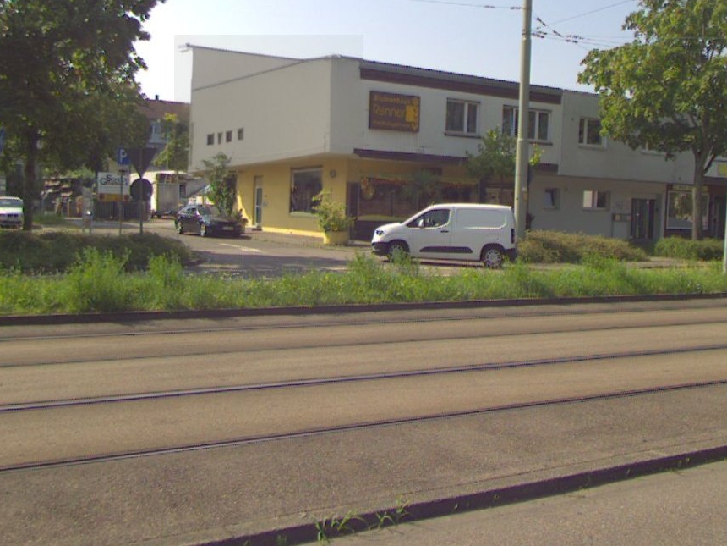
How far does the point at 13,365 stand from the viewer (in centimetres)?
703

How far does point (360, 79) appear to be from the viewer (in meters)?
32.6

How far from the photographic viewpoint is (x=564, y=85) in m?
38.3

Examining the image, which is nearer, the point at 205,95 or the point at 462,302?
the point at 462,302

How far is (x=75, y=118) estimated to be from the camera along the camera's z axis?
89.1ft

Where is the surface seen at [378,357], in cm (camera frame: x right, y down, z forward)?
(14, 79, 817)

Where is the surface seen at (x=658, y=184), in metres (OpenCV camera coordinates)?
(15.98, -4.62, 45.70)

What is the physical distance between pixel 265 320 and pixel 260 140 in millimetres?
27722

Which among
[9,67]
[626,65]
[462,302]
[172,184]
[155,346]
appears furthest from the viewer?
[172,184]

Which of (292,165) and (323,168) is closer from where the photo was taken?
(323,168)

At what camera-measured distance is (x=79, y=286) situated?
10391mm

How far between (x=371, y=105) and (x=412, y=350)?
25.0 metres

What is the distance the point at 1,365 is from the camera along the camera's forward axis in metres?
6.94

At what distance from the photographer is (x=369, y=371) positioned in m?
7.51

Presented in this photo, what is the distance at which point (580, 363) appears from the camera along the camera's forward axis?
8.44 metres

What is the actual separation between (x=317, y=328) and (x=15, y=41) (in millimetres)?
14090

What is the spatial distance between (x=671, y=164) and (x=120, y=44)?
30917 millimetres

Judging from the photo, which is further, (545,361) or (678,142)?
(678,142)

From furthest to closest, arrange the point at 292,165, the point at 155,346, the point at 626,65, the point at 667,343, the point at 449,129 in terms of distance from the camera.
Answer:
the point at 292,165 → the point at 449,129 → the point at 626,65 → the point at 667,343 → the point at 155,346

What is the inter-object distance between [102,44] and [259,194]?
70.6ft

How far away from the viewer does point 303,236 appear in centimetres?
3231

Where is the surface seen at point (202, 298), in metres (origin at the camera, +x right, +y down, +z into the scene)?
(-2.15, 0.32, 11.08)

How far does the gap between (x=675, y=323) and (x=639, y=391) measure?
502 cm
